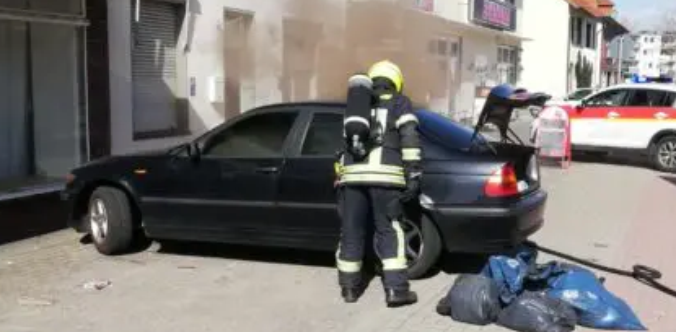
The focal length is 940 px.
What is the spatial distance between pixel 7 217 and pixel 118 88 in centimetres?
245

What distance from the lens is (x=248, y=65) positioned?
13.6 metres

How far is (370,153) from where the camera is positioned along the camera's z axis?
6.66 m

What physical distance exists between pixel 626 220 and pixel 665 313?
4593 millimetres

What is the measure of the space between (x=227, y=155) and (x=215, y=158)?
106 mm

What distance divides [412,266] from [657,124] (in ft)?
35.7

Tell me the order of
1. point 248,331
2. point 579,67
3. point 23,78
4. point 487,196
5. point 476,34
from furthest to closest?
point 579,67 > point 476,34 > point 23,78 > point 487,196 > point 248,331

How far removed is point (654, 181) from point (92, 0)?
9.62 metres

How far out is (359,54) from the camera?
1618cm

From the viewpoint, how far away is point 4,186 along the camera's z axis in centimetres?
952

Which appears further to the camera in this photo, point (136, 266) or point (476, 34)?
point (476, 34)

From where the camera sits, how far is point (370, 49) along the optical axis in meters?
16.7

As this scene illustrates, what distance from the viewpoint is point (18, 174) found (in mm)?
9934

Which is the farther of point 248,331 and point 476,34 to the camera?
point 476,34

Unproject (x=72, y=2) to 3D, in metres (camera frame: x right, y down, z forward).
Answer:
(-2.76, -1.71, 9.95)

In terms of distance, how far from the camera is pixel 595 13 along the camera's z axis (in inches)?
1822

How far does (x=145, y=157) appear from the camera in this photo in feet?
27.7

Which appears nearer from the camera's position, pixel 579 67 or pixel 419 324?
pixel 419 324

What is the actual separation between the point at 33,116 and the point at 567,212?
21.0 ft

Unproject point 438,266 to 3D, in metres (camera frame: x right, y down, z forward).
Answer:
(0.86, 0.86, 7.95)

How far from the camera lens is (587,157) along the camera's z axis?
760 inches

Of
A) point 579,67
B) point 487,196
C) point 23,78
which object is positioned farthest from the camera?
point 579,67

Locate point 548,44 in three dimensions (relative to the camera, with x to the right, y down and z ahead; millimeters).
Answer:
(9036, -5217, 39934)
